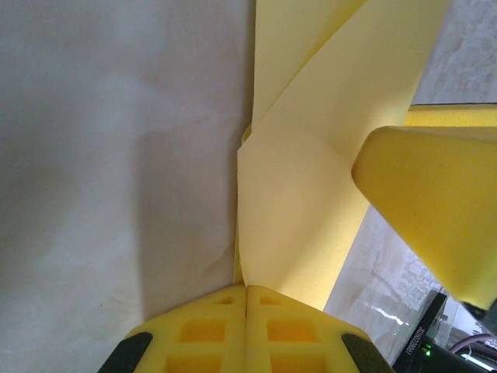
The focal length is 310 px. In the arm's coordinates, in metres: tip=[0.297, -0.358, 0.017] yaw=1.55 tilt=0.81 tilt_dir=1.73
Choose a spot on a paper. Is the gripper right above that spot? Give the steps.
Paper: at (303, 207)
Spot straight below the gripper: (241, 297)
Error right in the image ≈ 0.023 m
Error up in the image ≈ 0.024 m
Image right, in the arm's axes = (cos(yaw), sin(yaw)) = (cos(1.55), sin(1.55)) = (0.021, 1.000)
Image up, in the arm's axes = (-sin(yaw), cos(yaw)) = (-1.000, 0.021)
Move = error right × image right + error up × image up = 0.023 × (0.021, 1.000) + 0.024 × (-1.000, 0.021) = (-0.024, 0.024) m
Target = tip + move = (0.297, -0.358) + (-0.024, 0.024) = (0.273, -0.334) m
Distance to move = √((-0.024)² + 0.024²) = 0.034 m
Lined up (within 0.02 m)? 0.034 ≥ 0.02, so no
